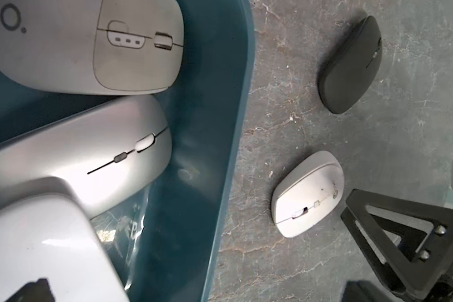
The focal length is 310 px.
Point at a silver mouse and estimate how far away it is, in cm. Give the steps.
Pixel: (77, 156)
Endpoints: (57, 121), (93, 217)
Size in the image = sqrt((93 - 57)**2 + (217 - 121)**2) = 103 px
True size ~ 5.5 cm
Distance from the camera = focal length * true size / size in the image = 310 * 5.5 / 103 = 16.6 cm
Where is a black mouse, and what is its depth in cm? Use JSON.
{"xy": [349, 65], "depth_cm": 30.7}
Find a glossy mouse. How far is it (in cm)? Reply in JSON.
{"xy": [42, 256], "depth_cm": 15.7}
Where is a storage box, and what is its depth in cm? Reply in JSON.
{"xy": [227, 129], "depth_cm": 17.7}
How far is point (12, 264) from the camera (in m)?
0.152
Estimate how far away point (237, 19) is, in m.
0.169
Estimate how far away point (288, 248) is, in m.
0.329
